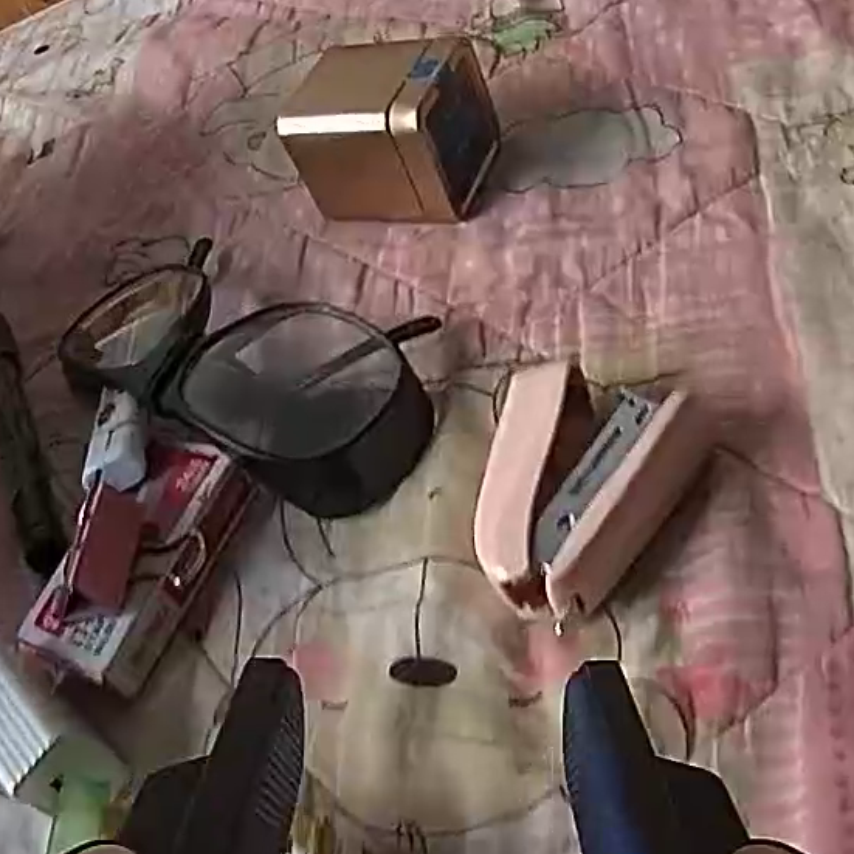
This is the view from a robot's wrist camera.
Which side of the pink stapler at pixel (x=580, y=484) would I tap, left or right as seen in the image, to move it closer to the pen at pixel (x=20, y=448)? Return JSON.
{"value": "right"}

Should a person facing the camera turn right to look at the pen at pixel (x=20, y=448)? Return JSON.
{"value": "yes"}

